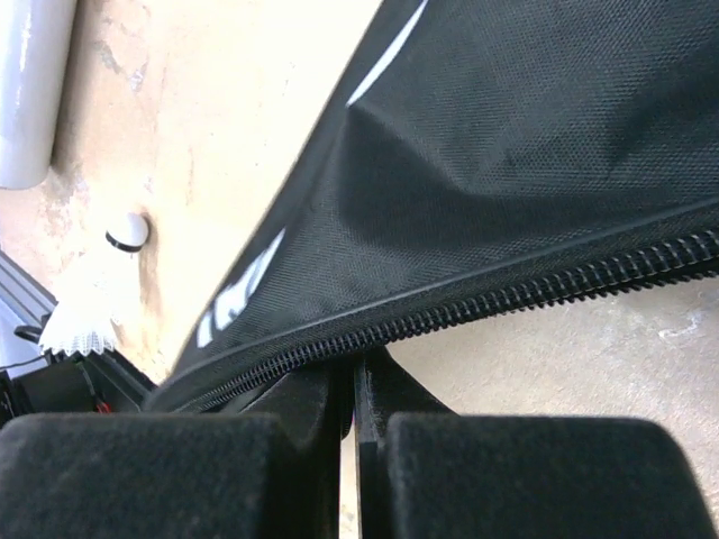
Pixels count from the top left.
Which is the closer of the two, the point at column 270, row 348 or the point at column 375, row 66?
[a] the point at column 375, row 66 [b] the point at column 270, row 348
b
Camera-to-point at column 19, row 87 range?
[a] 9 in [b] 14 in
b
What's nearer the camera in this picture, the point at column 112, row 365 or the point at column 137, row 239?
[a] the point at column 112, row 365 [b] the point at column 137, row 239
b
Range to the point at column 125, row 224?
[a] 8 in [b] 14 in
b
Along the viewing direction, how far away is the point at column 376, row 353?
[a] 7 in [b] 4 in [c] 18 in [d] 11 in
b
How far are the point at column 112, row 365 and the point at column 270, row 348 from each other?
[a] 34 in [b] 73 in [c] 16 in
c
